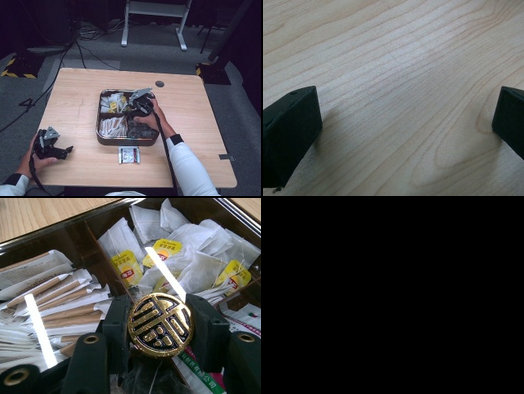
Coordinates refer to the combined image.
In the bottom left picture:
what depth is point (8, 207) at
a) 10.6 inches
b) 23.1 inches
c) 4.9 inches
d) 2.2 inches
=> a)
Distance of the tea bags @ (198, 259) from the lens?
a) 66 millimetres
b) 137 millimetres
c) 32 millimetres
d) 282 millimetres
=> b)
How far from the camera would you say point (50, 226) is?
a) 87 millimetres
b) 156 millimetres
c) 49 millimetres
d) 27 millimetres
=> b)
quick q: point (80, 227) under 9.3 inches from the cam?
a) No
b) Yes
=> b)
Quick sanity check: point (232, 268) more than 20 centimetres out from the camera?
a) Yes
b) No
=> b)
